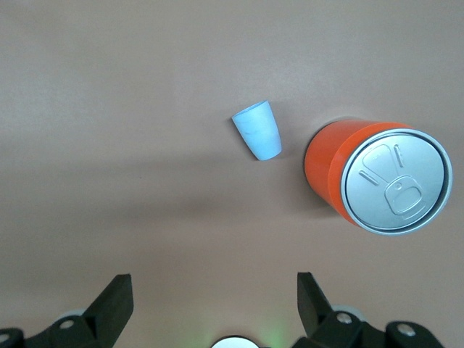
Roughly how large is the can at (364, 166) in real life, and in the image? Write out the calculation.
Actual size ~ 24.5 cm
Endpoints: (311, 141), (445, 204)
Size in pixels = sqrt((445 - 311)**2 + (204 - 141)**2) = 148 px
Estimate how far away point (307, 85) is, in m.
0.57
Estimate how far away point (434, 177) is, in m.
0.41
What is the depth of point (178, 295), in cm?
69.0
